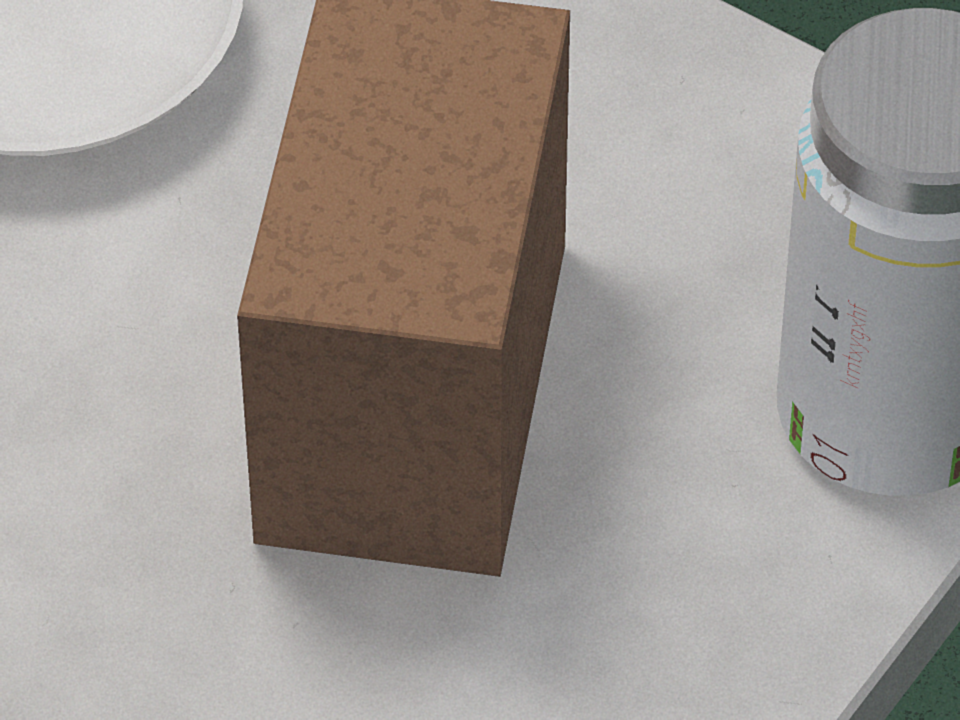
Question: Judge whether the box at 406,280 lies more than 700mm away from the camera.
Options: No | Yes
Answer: Yes

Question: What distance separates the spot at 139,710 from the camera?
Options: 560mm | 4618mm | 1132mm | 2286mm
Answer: 1132mm

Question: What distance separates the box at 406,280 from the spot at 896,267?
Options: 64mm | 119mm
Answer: 119mm

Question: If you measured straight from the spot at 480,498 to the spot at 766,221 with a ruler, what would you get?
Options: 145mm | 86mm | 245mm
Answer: 145mm

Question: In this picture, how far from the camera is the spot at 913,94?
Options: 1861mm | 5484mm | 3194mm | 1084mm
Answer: 1084mm

